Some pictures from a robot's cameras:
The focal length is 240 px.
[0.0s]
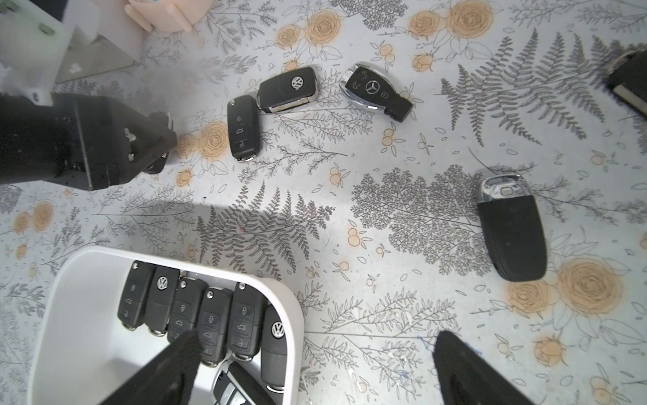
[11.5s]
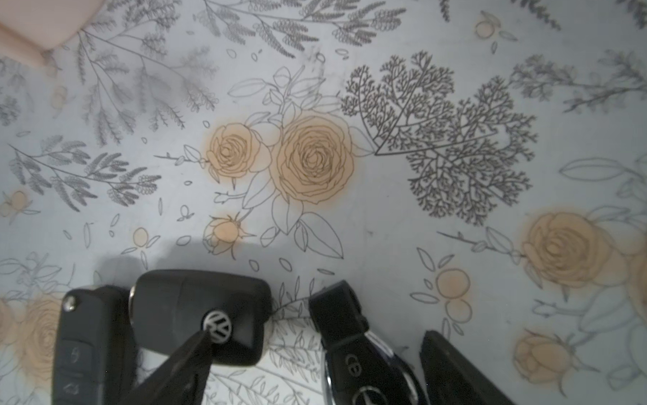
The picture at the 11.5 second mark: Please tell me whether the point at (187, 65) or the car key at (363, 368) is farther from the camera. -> The point at (187, 65).
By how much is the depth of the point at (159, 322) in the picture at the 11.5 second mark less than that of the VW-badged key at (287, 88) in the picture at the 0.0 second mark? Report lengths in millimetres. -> 154 mm.
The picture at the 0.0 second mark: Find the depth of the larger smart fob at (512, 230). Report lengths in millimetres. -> 194 mm.
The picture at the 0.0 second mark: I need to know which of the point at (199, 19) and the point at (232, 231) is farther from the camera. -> The point at (199, 19).
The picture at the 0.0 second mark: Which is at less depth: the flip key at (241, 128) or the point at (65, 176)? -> The point at (65, 176).
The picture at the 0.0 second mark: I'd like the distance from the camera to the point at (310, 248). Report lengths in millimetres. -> 241 mm.
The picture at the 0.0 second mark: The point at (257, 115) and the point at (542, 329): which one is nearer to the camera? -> The point at (542, 329).
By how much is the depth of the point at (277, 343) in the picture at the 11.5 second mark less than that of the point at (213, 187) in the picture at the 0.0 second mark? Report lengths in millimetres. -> 167 mm.
